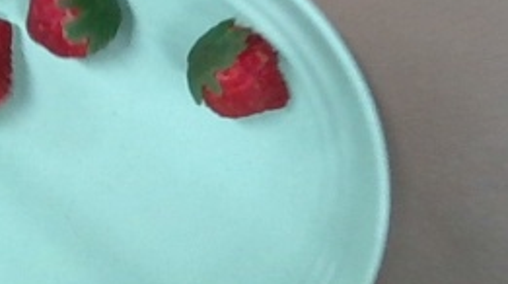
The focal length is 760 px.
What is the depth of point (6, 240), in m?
0.30
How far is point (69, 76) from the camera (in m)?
0.28
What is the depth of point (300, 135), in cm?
27.5
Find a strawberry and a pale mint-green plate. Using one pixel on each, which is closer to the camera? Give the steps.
Strawberry: at (234, 76), depth: about 24.2 cm
Pale mint-green plate: at (127, 261), depth: about 29.7 cm
Depths: 24.2 < 29.7
Closer to the camera: strawberry
